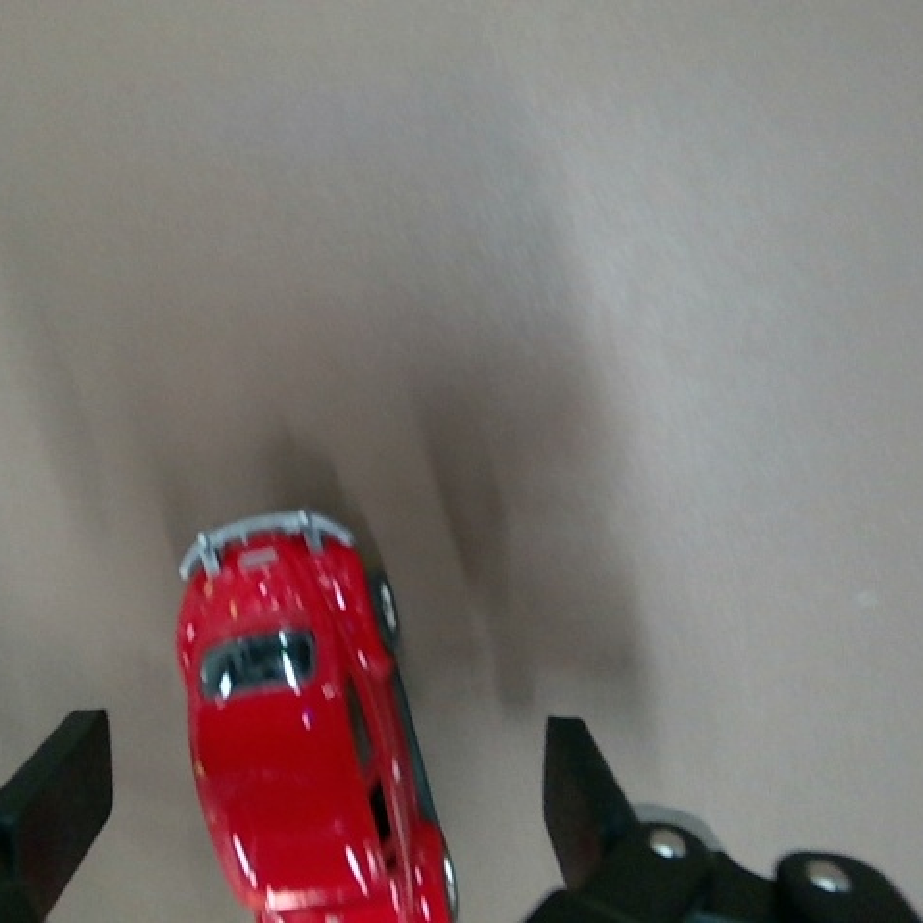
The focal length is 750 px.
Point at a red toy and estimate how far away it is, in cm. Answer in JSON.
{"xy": [312, 787], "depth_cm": 14.0}
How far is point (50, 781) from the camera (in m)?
0.12
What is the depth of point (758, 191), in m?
0.15
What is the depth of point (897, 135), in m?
0.14
